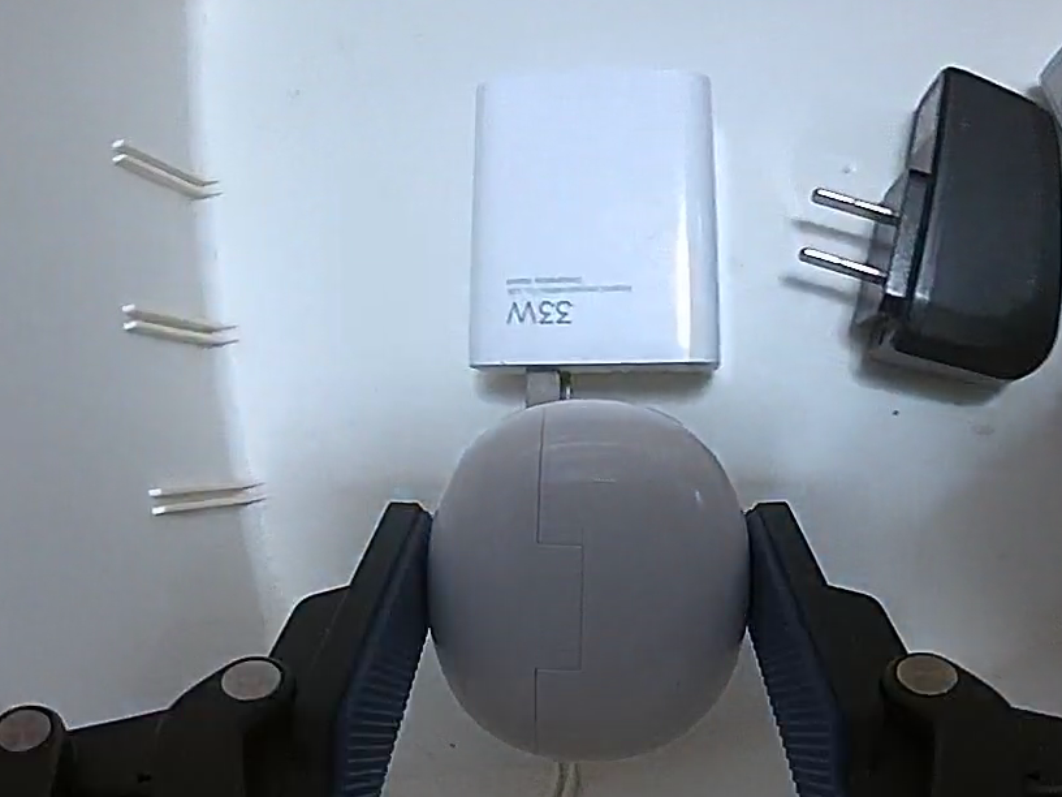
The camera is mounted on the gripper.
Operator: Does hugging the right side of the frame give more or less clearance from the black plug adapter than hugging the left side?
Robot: less
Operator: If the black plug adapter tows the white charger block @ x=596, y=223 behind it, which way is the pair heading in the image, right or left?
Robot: right
